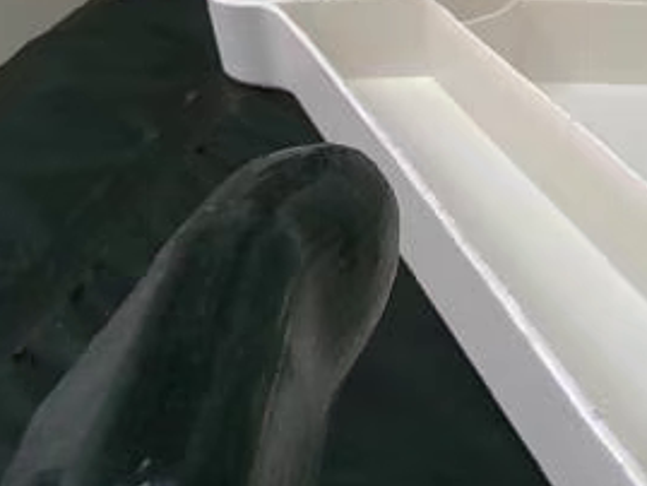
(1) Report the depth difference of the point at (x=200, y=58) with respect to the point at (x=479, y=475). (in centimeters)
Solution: about 20.6 centimetres
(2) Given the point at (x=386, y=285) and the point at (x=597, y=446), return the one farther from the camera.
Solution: the point at (x=597, y=446)
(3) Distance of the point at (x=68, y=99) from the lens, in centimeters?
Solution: about 39.4 centimetres
